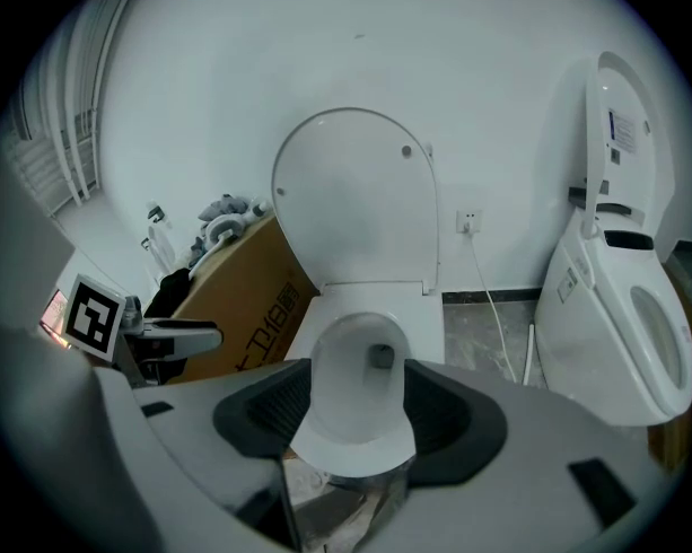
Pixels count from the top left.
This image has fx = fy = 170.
Measured from the camera, point (457, 338) sits behind point (376, 239) by 27.9 centimeters.
The camera depth at point (221, 290) is 35.1 centimeters.
Point (283, 333) lies at roughly 51.9 centimeters from the camera.
The distance from point (457, 338) to point (221, 290) is 85.6 centimeters.
Point (376, 239) and point (403, 259) are 7.4 centimeters apart.
By my estimate, point (403, 259) is 36.4 centimeters from the camera.
